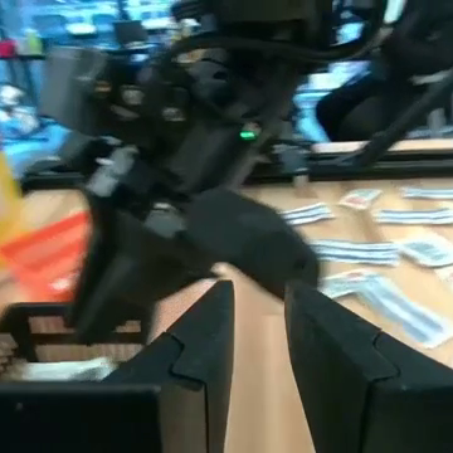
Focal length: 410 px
Prompt: What horizontal-and-vertical displacement aligns the gripper with the black basket at (x=29, y=339)?
Response: The end effector points straight at the black basket at (x=29, y=339) after shifting 6.0 inches left and 4.7 inches down.

Prompt: i need the depth for the narrow fabric bandage packet at (x=315, y=213)
Response: The narrow fabric bandage packet at (x=315, y=213) has a depth from the camera of 20.1 inches.

Prompt: How far does the TCP still need to travel forward to reach the level of the black basket at (x=29, y=339)?
Response: Along the gripper's pointing direction, the black basket at (x=29, y=339) lies ahead of the fingertips by 6.0 inches.

Prompt: Should the hand be moved left or right to match up with the narrow fabric bandage packet at (x=315, y=213)?
Response: Measured against the claw, the narrow fabric bandage packet at (x=315, y=213) lies right.

